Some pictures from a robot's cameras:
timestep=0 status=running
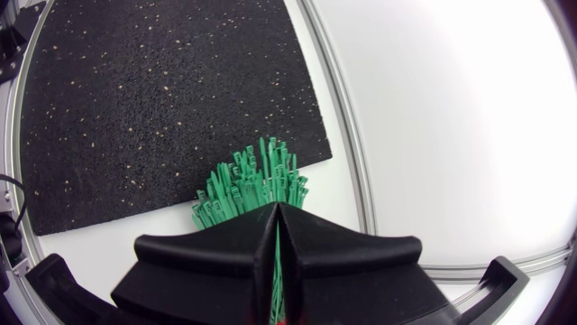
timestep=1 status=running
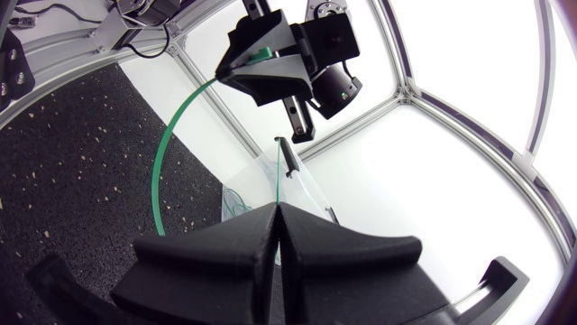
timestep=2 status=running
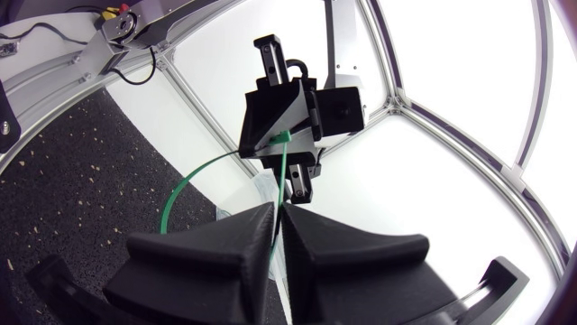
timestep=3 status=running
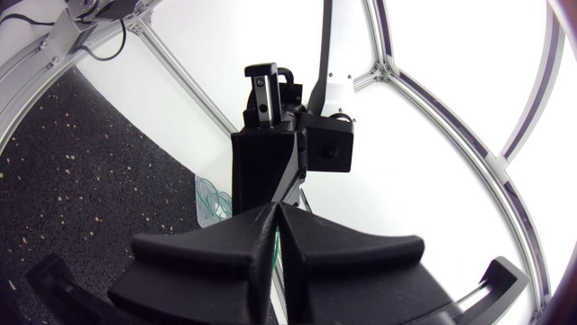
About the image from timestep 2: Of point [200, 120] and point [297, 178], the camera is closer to point [297, 178].
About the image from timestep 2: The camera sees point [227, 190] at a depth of 59.2 centimeters.
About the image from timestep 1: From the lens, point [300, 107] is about 19.2 centimeters away.
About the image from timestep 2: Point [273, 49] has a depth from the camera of 18.8 centimeters.
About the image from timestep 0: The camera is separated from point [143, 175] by 22.4 centimeters.
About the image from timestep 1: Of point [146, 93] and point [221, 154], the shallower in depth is point [146, 93].
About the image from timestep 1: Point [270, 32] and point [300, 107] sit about 8.8 centimeters from each other.
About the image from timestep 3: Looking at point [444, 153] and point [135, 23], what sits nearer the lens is point [135, 23].
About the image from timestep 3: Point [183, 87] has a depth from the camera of 62.8 centimeters.
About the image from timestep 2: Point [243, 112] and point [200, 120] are 16.8 centimeters apart.
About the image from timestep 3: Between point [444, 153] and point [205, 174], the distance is 75.8 centimeters.
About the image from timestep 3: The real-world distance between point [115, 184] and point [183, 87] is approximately 50.0 centimeters.
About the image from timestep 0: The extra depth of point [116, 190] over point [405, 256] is 15.9 centimeters.
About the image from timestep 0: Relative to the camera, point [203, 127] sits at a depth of 28.8 centimeters.
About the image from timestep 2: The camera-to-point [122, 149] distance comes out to 25.6 centimeters.
